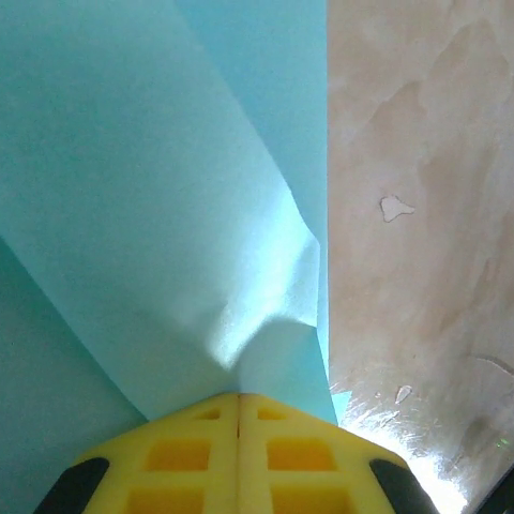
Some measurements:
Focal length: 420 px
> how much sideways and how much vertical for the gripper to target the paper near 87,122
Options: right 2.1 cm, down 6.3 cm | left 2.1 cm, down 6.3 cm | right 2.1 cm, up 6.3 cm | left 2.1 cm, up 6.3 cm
left 2.1 cm, up 6.3 cm
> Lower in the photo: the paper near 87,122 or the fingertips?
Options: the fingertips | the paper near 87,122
the fingertips
